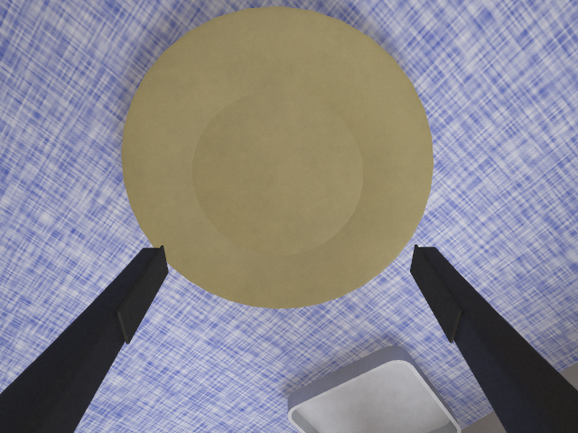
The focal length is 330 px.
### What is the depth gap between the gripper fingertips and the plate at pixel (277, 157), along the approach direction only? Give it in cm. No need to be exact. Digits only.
18

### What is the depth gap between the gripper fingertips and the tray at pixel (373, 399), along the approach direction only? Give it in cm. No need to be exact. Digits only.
16

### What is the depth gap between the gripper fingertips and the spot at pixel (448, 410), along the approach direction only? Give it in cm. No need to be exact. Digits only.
15

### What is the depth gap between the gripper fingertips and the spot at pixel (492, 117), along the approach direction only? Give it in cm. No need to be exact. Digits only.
18

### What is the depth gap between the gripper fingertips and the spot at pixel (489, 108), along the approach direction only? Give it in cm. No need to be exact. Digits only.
18

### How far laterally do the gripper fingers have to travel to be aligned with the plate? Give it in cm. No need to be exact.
1 to the left

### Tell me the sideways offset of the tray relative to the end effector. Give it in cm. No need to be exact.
10 to the right

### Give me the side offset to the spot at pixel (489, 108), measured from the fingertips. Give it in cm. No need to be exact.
17 to the right

